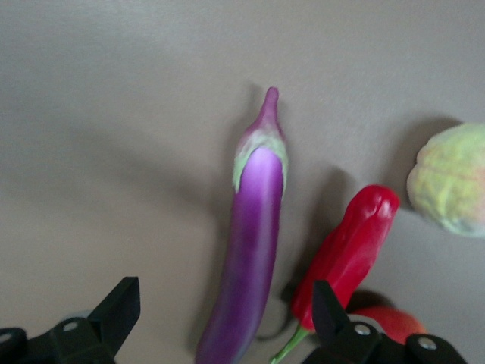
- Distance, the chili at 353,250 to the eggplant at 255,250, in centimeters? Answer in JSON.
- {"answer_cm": 6.9}
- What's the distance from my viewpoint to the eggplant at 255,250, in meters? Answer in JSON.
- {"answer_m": 0.211}
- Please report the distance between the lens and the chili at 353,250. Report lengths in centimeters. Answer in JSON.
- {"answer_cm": 20.5}
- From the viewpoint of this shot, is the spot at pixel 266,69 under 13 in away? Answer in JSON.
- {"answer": true}
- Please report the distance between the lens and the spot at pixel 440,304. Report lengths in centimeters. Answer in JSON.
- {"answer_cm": 26.5}
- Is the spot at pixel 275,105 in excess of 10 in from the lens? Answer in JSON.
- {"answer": false}
